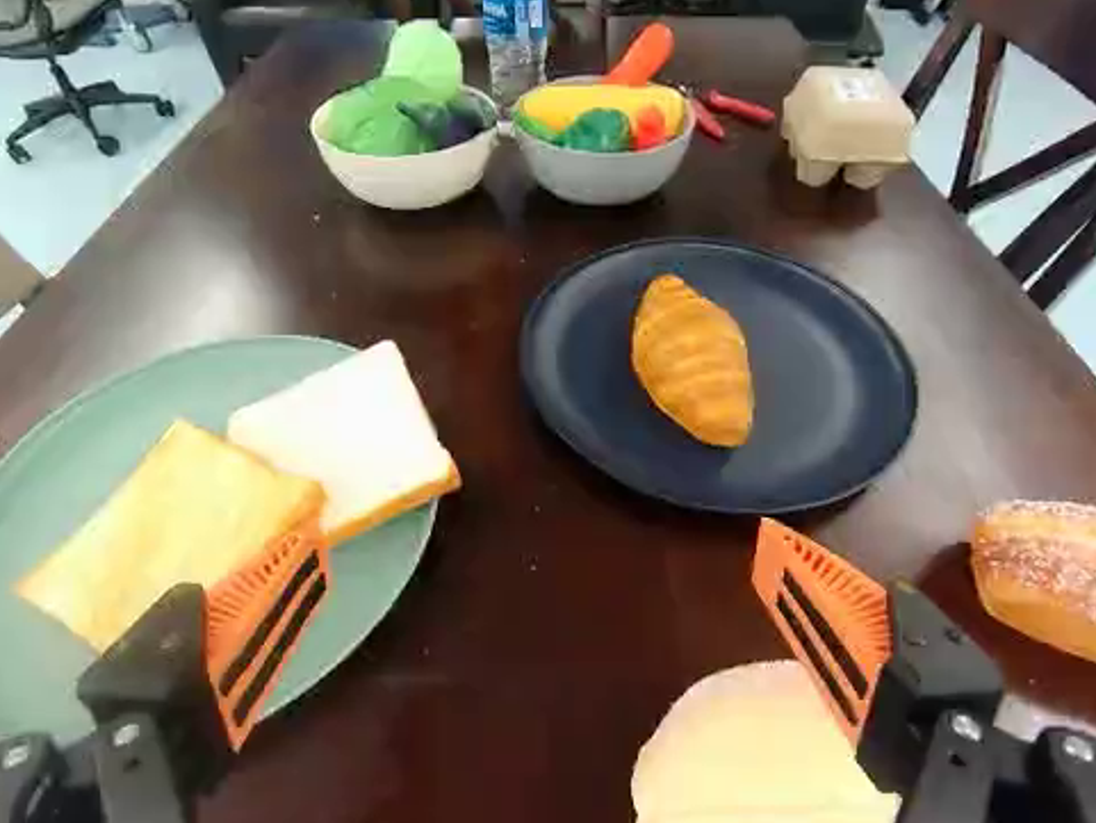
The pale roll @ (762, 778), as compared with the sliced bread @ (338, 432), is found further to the right in the image.
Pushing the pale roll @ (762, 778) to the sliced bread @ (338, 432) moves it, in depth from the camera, farther
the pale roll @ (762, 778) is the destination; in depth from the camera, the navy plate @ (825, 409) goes closer
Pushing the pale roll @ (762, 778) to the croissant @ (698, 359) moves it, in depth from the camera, farther
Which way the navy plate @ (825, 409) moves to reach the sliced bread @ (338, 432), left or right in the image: left.
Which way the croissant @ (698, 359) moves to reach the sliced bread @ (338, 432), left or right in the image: left.
